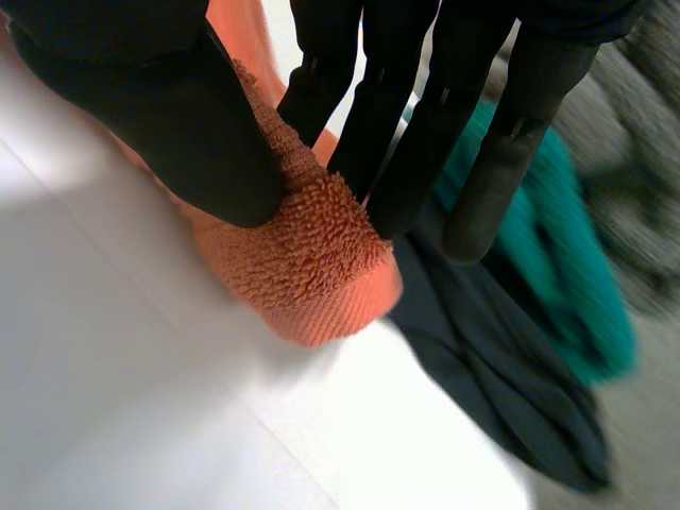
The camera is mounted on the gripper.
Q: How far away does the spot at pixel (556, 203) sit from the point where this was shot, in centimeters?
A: 18.0 cm
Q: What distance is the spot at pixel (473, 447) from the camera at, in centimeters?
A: 22.9 cm
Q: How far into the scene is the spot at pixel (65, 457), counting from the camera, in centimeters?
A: 11.7 cm
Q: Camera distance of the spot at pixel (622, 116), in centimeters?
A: 17.6 cm
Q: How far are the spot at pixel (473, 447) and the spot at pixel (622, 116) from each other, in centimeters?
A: 18.0 cm
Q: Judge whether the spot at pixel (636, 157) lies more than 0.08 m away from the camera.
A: yes
